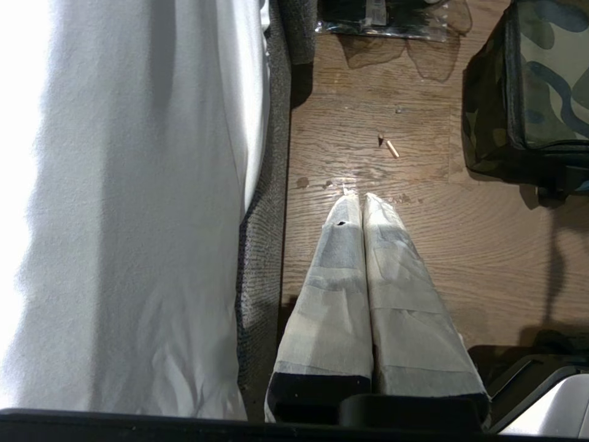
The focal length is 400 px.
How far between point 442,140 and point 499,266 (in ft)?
0.741

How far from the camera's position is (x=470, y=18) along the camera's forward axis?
2.183 ft

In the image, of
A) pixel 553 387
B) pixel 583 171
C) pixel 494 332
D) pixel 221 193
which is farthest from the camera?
pixel 494 332

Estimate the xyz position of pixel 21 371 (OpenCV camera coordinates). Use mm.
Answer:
(-65, 36, 99)

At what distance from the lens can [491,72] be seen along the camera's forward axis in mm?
533

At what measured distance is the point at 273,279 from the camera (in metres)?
0.454

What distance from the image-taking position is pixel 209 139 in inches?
8.51

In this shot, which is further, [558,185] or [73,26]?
[558,185]

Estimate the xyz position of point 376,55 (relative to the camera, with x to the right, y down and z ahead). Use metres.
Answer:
(0.141, -0.282, 0.674)

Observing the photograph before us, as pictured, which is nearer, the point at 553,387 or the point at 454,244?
the point at 553,387

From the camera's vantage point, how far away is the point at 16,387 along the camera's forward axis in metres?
0.098

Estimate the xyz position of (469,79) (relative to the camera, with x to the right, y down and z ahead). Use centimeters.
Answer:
(28.0, -22.6, 61.8)

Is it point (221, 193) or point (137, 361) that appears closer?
point (137, 361)

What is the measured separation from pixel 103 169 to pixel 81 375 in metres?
0.059

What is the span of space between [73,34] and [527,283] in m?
0.680

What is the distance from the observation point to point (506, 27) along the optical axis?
0.491 meters

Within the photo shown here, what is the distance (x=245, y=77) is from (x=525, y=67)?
0.400m

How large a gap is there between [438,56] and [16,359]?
71.8cm

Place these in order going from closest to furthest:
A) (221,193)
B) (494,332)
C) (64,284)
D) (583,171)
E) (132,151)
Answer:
(64,284) < (132,151) < (221,193) < (583,171) < (494,332)

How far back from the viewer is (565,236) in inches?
24.14

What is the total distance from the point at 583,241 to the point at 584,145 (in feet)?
0.712

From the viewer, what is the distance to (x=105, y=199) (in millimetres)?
123

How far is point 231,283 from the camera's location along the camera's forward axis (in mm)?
268
